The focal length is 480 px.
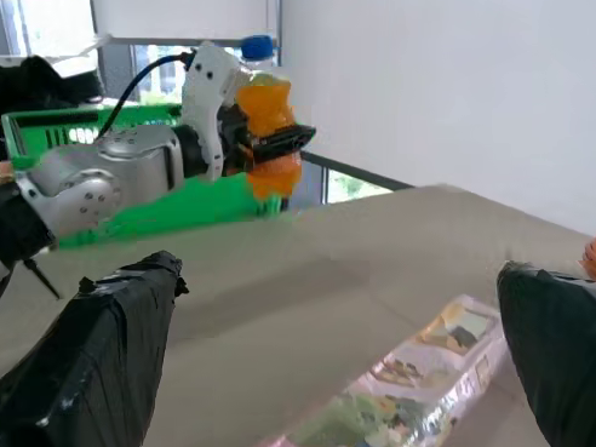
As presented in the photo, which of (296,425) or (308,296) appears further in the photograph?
(308,296)

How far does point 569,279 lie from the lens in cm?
8.3

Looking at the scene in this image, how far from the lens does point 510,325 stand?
0.094 metres

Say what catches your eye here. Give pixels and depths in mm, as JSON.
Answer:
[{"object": "orange-drink bottle", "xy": [265, 120], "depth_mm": 406}]

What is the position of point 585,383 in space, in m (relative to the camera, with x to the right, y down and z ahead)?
(0.043, 0.024, 0.070)

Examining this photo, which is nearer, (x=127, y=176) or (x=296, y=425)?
(x=296, y=425)

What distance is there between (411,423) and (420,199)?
0.565 m

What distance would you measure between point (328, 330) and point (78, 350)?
1.238 ft

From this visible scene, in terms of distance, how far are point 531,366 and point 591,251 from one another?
40.4 cm

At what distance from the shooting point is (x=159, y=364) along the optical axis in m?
0.087

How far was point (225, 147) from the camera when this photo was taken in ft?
1.299

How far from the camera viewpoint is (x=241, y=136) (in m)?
0.401

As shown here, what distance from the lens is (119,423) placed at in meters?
0.068

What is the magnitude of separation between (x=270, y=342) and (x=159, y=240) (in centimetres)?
25.2

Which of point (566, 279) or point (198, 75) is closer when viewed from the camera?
point (566, 279)

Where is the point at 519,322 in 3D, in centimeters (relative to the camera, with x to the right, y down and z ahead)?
(4.2, 1.9, 9.0)

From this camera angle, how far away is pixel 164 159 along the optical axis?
0.361 m

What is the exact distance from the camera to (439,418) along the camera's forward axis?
26.9 cm
